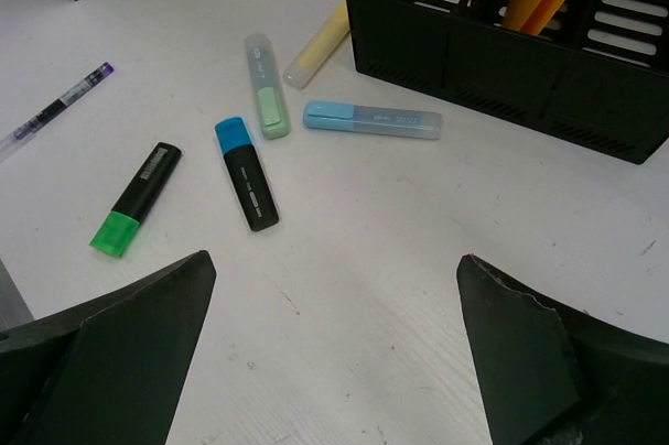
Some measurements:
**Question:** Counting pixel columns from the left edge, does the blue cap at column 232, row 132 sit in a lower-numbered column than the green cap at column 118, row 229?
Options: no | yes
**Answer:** no

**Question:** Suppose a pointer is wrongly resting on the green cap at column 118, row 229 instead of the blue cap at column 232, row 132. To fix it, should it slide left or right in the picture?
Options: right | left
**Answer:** right

